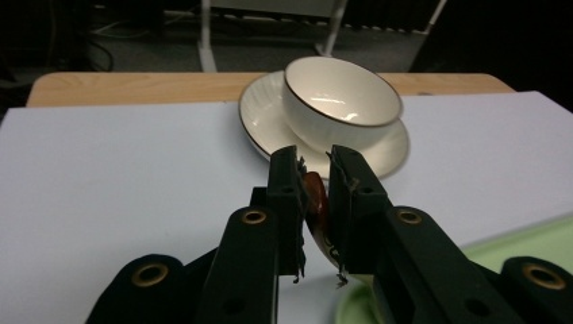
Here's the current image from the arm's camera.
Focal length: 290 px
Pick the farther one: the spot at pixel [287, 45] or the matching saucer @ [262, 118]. spot at pixel [287, 45]
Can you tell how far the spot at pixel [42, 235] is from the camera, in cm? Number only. 19.8
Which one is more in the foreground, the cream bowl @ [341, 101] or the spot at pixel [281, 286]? spot at pixel [281, 286]
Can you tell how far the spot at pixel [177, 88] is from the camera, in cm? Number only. 37.3
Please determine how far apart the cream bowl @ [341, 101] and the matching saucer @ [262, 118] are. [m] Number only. 0.087
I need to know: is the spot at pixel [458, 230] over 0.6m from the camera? no
